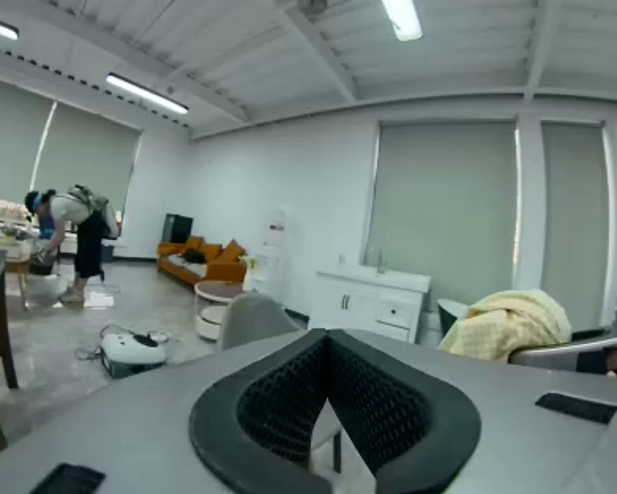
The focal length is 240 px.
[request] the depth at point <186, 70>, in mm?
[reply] About 2322 mm from the camera.
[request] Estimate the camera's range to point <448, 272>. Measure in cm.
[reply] I'd say 217.5 cm.
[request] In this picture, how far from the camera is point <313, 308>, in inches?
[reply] Roughly 88.9 in.
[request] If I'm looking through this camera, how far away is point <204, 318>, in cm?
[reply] Estimated at 203.9 cm.
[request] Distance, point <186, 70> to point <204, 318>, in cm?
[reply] Roughly 288.5 cm.
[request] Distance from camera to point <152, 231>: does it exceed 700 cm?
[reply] nope
